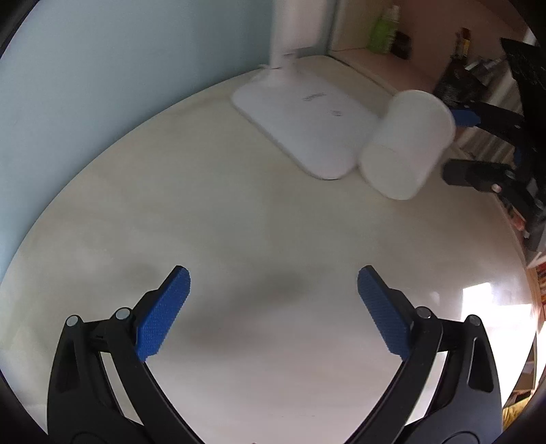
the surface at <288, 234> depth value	14cm
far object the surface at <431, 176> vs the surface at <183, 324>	The surface at <431, 176>
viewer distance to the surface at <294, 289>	13cm
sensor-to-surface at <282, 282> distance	13cm
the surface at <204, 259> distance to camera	13cm
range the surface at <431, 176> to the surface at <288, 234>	17cm
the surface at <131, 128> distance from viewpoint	19cm
